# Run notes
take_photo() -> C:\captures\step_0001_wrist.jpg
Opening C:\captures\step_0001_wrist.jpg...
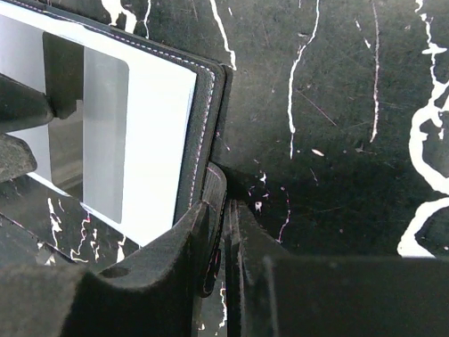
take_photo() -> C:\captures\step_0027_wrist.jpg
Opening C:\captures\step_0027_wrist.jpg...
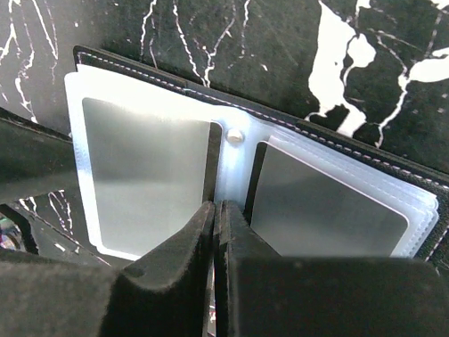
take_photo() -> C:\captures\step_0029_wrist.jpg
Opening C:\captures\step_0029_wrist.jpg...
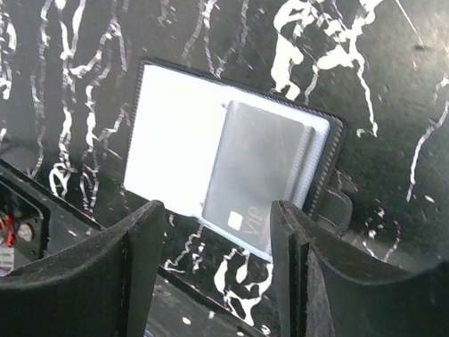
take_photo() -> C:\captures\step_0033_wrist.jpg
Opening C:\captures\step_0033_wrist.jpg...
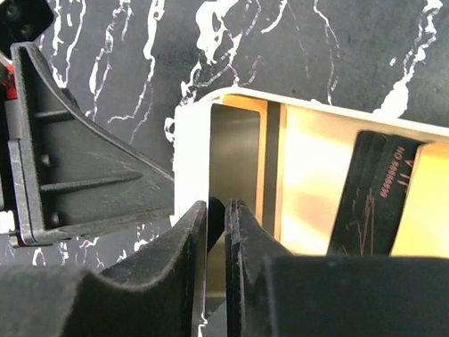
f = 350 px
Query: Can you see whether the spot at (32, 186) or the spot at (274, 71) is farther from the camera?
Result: The spot at (274, 71).
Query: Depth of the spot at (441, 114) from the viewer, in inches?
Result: 6.2 in.
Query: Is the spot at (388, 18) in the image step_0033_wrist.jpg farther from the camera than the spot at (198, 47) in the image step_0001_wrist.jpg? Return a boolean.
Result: True
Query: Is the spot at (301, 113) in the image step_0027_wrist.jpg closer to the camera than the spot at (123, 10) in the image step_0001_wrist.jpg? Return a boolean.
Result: True
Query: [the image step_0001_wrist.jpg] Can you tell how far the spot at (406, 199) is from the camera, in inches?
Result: 4.5 in.
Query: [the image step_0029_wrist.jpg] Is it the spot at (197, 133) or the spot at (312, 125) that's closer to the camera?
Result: The spot at (312, 125).
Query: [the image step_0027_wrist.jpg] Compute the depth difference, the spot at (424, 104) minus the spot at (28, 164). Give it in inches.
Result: -2.4 in.
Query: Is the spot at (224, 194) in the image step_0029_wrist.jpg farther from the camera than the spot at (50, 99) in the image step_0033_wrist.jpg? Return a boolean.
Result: True
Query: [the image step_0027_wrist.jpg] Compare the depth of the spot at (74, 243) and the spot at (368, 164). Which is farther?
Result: The spot at (74, 243).
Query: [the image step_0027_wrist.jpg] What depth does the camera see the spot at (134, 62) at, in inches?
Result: 5.4 in.
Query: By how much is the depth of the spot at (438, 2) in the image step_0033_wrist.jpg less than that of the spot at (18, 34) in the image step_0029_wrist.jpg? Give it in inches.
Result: 7.6 in.
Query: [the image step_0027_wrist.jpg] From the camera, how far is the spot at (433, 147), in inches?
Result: 3.9 in.
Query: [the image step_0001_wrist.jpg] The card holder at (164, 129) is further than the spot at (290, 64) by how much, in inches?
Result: 1.3 in.
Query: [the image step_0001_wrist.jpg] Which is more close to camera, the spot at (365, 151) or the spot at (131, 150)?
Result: The spot at (365, 151).
